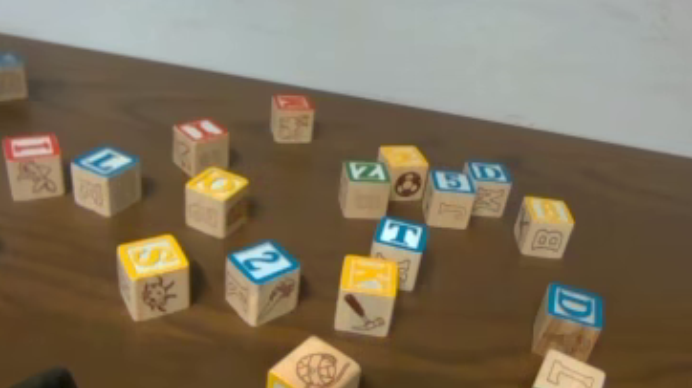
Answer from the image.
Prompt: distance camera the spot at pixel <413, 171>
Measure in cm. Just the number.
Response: 45.0

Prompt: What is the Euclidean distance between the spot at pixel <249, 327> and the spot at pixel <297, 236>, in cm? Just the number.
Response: 9.0

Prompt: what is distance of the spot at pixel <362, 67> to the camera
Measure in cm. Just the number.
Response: 60.7

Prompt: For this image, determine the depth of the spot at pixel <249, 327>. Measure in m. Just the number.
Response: 0.336

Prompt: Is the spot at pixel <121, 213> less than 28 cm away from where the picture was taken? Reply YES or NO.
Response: NO

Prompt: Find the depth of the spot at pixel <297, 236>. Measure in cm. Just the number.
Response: 41.2

